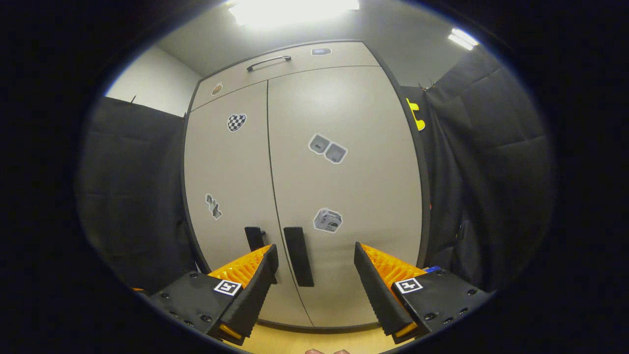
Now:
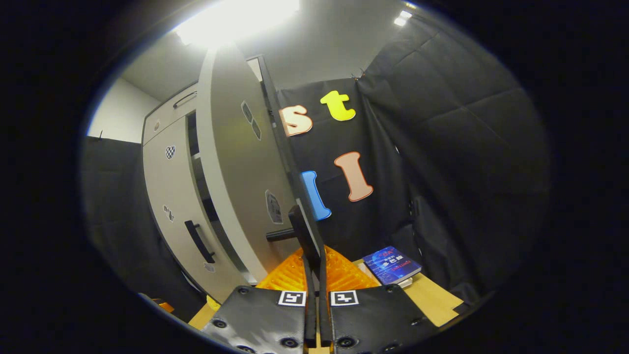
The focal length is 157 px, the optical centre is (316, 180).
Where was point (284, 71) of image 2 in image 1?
hidden
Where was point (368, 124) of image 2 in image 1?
[434, 139]
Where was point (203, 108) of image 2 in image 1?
moved
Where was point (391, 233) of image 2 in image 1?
[433, 253]
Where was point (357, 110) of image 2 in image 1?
[425, 122]
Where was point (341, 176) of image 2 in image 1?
hidden
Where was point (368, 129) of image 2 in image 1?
[434, 144]
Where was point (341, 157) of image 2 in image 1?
hidden
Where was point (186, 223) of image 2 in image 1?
[248, 230]
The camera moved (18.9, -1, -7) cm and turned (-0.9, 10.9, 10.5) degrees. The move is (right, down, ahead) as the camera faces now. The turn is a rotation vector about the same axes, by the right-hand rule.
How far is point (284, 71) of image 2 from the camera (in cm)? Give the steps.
Same point in image 1: hidden, so can't triangulate
Depth ≈ 90.3 cm
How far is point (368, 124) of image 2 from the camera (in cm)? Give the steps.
Same point in image 1: (434, 139)
Lens distortion: too large to triangulate
Depth ≈ 95.5 cm
